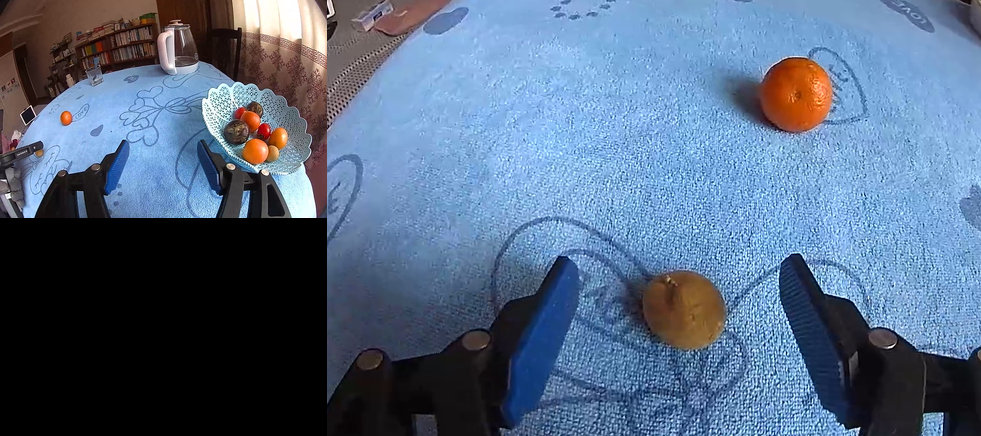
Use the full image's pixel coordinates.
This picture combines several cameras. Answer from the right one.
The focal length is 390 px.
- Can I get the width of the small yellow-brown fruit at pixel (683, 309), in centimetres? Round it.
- That'd be about 3 centimetres.
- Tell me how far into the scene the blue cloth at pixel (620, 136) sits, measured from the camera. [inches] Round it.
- Around 7 inches.
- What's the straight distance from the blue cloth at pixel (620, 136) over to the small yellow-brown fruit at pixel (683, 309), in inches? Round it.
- Somewhere around 4 inches.
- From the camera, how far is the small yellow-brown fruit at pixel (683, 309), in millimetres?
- 114 millimetres or so.
